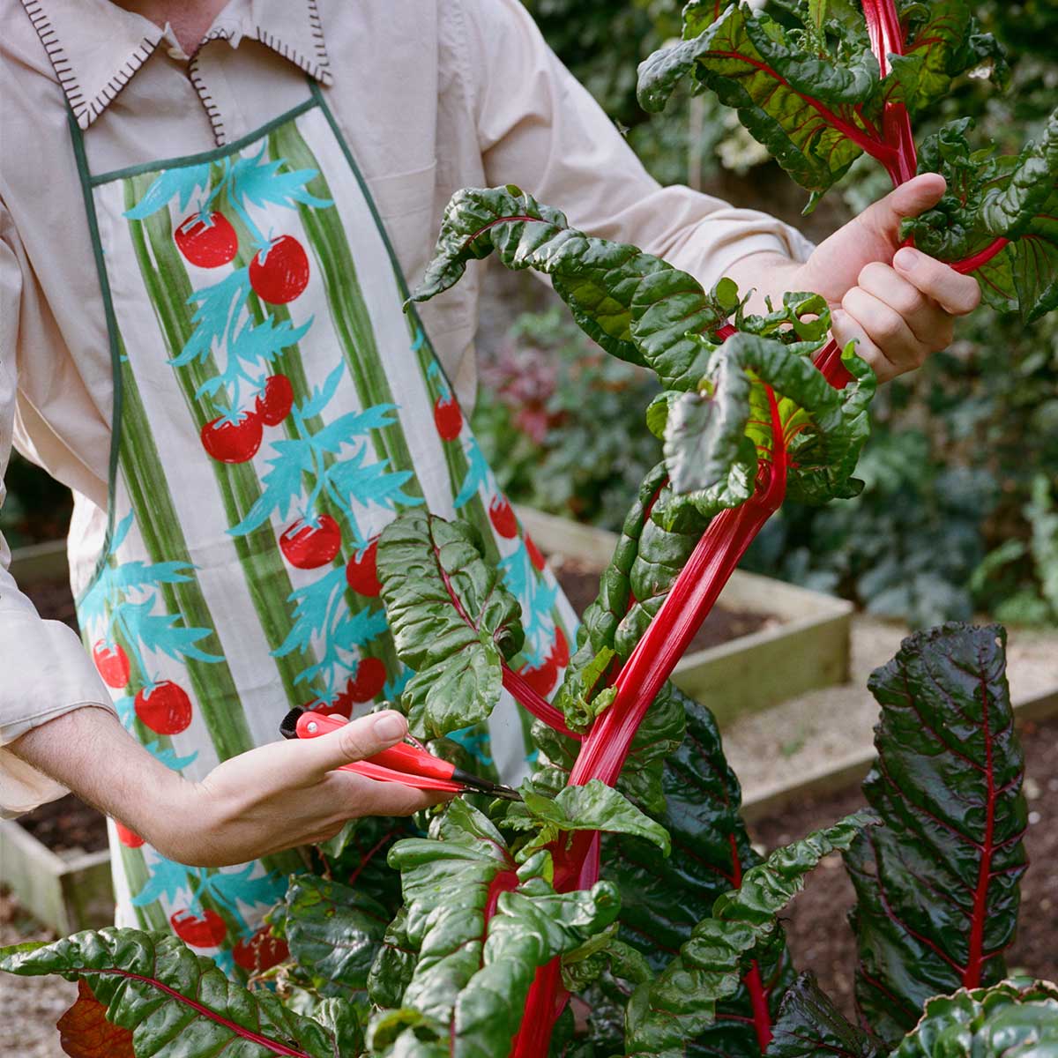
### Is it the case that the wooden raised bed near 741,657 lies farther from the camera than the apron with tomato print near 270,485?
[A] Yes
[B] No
A

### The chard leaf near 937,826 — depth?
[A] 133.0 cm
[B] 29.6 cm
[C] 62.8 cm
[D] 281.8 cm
A

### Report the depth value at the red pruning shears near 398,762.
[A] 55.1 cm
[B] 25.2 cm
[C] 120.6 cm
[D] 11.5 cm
C

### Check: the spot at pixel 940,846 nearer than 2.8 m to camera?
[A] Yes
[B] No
A

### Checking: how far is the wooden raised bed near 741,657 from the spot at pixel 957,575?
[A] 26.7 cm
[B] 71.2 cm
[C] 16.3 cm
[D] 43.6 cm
B

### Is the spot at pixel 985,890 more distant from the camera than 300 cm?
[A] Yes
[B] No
B

